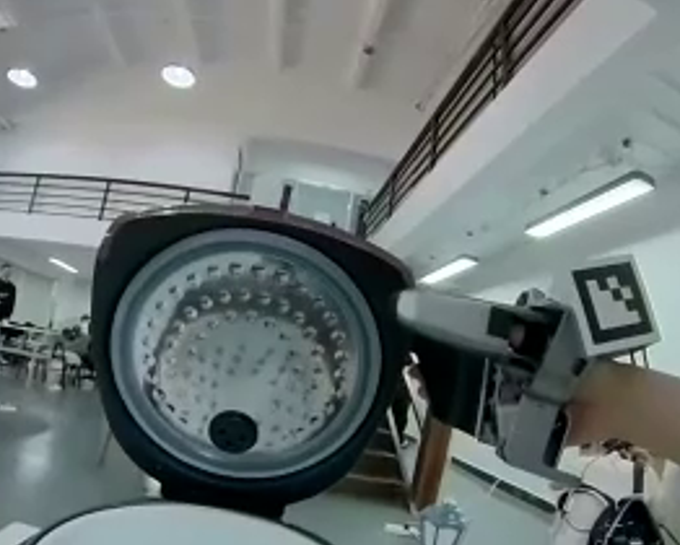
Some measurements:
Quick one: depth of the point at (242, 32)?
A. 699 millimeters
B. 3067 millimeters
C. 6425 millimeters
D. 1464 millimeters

C

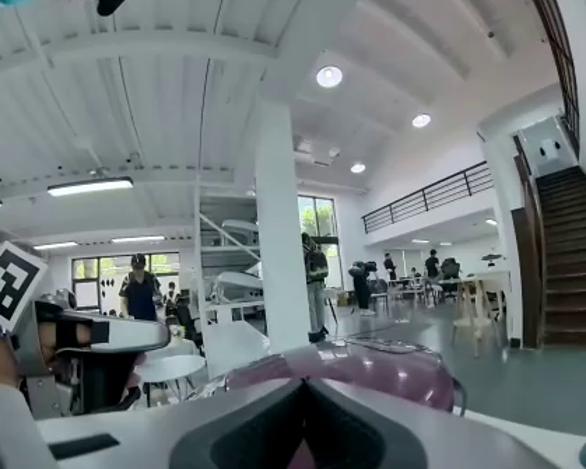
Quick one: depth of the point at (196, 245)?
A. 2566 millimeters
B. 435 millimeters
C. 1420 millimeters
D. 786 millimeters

C

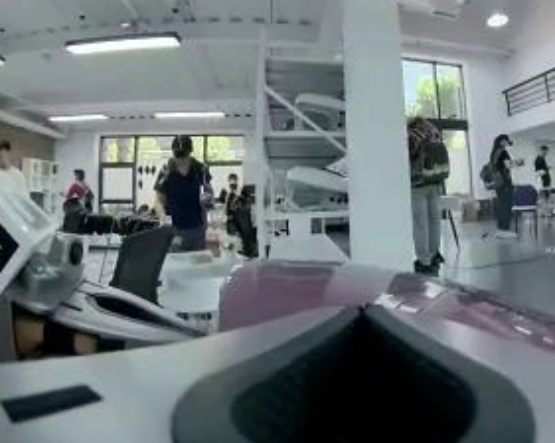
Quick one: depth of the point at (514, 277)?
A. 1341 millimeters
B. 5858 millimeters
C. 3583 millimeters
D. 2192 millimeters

D

